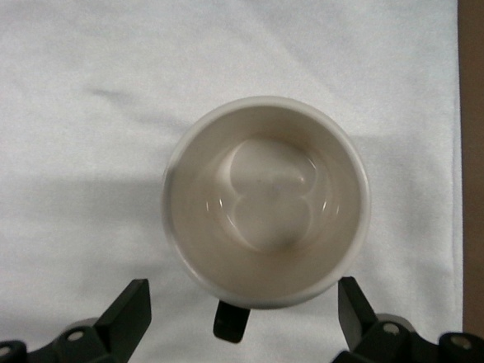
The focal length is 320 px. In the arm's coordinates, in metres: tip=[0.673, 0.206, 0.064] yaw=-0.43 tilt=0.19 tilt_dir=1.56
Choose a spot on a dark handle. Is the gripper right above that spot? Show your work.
Dark handle: at (231, 321)
Where the gripper would land: (246, 278)
Gap right in the image ≈ -0.009 m
Gap up in the image ≈ -0.023 m
Image right, in the arm's axes = (cos(yaw), sin(yaw)) = (cos(-0.43), sin(-0.43)) = (0.909, -0.417)
Image up, in the arm's axes = (-sin(yaw), cos(yaw)) = (0.417, 0.909)
Move = gap right · image right + gap up · image up = -0.009 · (0.909, -0.417) + (-0.023) · (0.417, 0.909) = (-0.018, -0.017) m
Goal = tip + move = (0.673, 0.206) + (-0.018, -0.017) = (0.655, 0.189) m
Distance to move = √((-0.018)² + (-0.017)²) = 0.025 m
Lined up (within 0.02 m)? 0.025 ≥ 0.02, so no
